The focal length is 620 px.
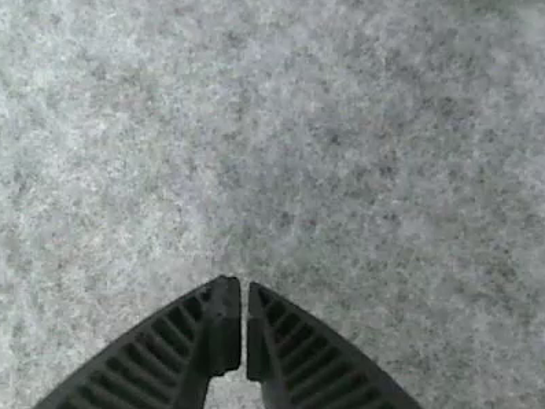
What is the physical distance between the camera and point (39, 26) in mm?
145

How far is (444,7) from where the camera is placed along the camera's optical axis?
4.83 inches

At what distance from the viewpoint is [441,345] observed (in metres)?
0.123

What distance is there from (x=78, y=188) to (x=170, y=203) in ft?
0.074

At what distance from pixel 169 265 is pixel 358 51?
0.200 ft

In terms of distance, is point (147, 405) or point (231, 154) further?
point (231, 154)

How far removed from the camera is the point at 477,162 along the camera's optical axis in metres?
0.121

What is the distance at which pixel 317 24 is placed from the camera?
0.129 metres

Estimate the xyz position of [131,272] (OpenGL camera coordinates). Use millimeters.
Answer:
(-31, -15, -139)

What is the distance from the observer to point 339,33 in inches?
5.03

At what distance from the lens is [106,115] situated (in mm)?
141

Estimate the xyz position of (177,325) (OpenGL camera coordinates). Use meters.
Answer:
(-0.017, -0.022, -0.114)

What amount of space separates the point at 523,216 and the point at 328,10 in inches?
2.22

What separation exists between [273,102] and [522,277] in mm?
60

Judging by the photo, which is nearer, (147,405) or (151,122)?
(147,405)

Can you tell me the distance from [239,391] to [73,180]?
0.060 meters

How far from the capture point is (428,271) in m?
0.124

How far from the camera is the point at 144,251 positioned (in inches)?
5.44

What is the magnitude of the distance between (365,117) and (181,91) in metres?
0.041

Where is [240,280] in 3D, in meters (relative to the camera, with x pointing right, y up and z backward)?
(-0.007, -0.016, -0.133)
